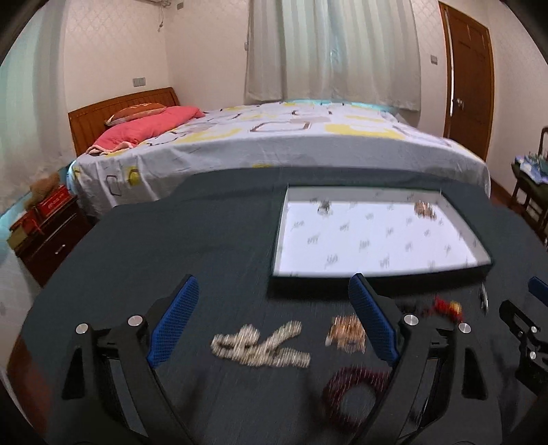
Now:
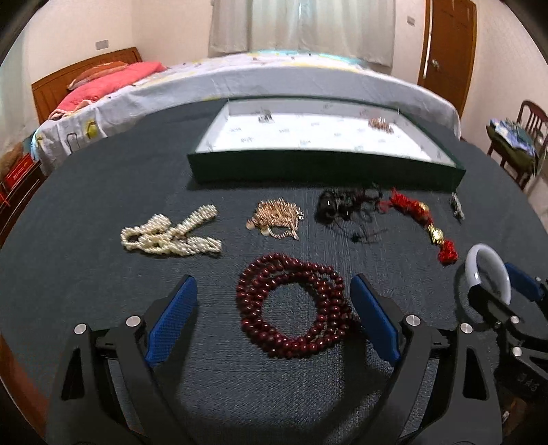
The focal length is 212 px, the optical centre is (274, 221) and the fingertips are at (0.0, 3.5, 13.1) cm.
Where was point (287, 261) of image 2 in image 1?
[359, 373]
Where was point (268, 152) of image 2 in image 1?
[342, 278]
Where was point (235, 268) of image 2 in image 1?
[318, 377]
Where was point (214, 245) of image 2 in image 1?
[302, 359]
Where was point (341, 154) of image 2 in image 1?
[399, 276]
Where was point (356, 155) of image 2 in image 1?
[410, 275]
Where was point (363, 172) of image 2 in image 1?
[414, 283]
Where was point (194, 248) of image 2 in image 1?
[285, 361]
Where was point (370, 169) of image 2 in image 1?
[420, 280]
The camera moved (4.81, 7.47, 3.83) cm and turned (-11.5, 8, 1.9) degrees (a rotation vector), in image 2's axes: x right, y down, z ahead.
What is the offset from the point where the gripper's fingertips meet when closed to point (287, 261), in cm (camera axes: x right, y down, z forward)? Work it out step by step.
In image 1: (359, 373)
Lens distortion: too large to triangulate
Depth by eye ≈ 13.6 cm
Right of the camera = (x - centre x) · depth / focal length = (287 - 274) · 13.6 / 212 = 0.8 cm
Down from the camera = (y - centre y) · depth / focal length = (261 - 221) · 13.6 / 212 = 2.6 cm
From the fingertips = (right, down, depth) - fingertips = (0.8, 2.6, 13.6) - (0.0, 3.5, 13.1) = (0.8, -0.9, 0.5) cm
Between the fingers? maybe
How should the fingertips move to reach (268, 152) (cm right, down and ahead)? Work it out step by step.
In image 1: (342, 278)
Lens distortion: too large to triangulate
Depth by eye ≈ 18.2 cm
Right of the camera ≈ -0.5 cm
Down from the camera ≈ -6.2 cm
From the fingertips = (right, down, depth) - fingertips = (-0.5, -6.2, 18.2) - (0.0, 3.5, 13.1) = (-0.5, -9.7, 5.1) cm
Between the fingers? no
